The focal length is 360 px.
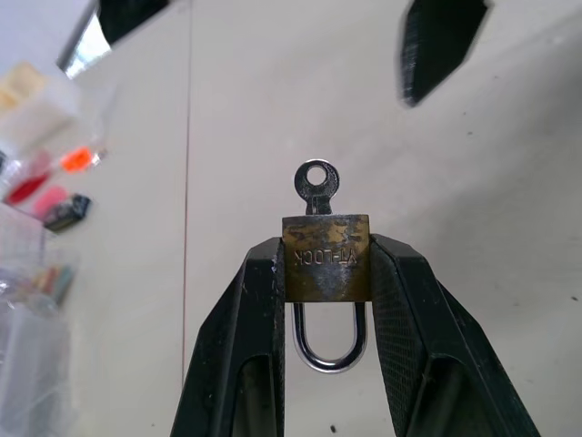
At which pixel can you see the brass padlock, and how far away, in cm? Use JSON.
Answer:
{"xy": [326, 257], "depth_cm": 9.5}

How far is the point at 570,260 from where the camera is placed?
14.5 cm

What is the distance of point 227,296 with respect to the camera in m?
0.073

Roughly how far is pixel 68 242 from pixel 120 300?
0.391 ft

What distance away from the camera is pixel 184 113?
0.368 meters

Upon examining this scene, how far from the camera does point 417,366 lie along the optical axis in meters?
0.060

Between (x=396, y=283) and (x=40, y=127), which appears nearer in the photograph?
(x=396, y=283)

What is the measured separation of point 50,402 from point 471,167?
29.1cm

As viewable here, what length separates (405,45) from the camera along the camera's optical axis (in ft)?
0.392

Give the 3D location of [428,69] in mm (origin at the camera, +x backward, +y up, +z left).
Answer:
(-120, 51, -47)

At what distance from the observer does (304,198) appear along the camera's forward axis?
10.4 centimetres

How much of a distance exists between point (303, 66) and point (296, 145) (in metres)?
0.091

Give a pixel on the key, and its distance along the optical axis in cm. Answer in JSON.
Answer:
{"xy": [316, 183], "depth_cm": 10.8}

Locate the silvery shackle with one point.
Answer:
[327,344]

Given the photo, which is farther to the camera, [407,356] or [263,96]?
[263,96]

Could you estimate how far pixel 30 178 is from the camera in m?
0.437

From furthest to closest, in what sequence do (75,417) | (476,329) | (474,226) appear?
1. (75,417)
2. (474,226)
3. (476,329)

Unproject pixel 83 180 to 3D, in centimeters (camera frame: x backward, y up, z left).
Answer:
(-39.5, 4.3, 23.0)

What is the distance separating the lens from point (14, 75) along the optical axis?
0.472 meters

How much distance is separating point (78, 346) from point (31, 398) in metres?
0.044
